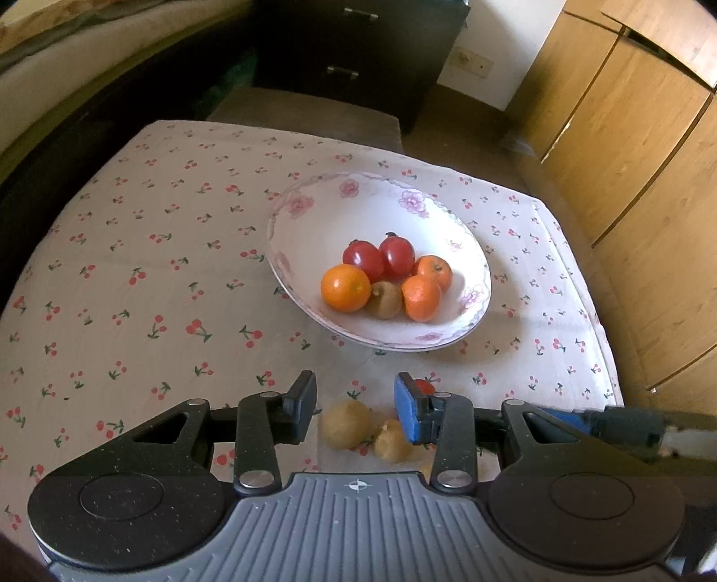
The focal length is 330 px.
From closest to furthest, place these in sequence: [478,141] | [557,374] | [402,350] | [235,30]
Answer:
[402,350]
[557,374]
[235,30]
[478,141]

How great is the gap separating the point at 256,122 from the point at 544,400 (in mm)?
468

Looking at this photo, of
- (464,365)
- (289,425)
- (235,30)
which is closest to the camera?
(289,425)

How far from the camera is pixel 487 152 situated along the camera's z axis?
45.58 inches

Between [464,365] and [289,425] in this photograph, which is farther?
[464,365]

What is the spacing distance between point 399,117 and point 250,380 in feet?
3.328

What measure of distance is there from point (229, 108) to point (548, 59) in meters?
1.258

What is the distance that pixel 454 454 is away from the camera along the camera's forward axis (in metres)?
0.069

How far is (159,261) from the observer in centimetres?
22.9

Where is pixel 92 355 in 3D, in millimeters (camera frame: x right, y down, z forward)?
(-179, 36, 172)

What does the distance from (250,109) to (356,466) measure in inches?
18.27

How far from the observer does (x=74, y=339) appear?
171mm

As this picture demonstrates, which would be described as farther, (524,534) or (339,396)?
(339,396)

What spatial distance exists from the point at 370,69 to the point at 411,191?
774 millimetres

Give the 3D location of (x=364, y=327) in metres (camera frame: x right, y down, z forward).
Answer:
(0.006, 0.017, 0.235)

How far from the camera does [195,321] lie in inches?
8.40

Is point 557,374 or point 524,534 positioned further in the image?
point 557,374

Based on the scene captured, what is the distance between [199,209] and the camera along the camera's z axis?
0.888ft

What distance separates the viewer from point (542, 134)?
989mm

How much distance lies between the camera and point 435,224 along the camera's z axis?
31.3 cm

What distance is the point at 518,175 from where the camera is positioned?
3.724ft

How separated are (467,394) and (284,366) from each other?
5.43 inches

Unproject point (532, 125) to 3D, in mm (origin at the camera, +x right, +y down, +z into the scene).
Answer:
(681, -690, 1039)
